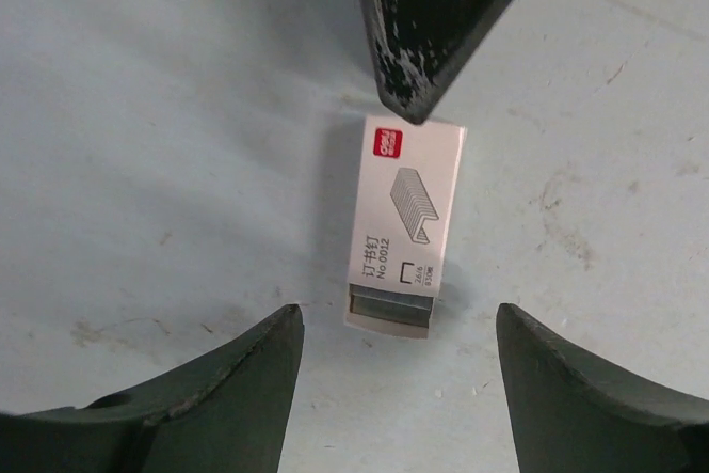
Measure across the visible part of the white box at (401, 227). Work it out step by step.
Actual size: about 3.0 cm
Edges: (355, 221), (447, 233)
Size in the image = sqrt((447 - 355)^2 + (233 - 221)^2) = 93 px
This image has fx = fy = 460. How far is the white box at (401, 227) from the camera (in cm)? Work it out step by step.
Depth = focal length * actual size / size in the image = 460 * 3.0 / 93 = 14.8 cm
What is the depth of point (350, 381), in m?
0.175
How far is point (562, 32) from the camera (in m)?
0.142
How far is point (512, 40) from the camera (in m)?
0.143
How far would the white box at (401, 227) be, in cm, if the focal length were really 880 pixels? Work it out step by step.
Depth = focal length * actual size / size in the image = 880 * 3.0 / 93 = 28.4 cm
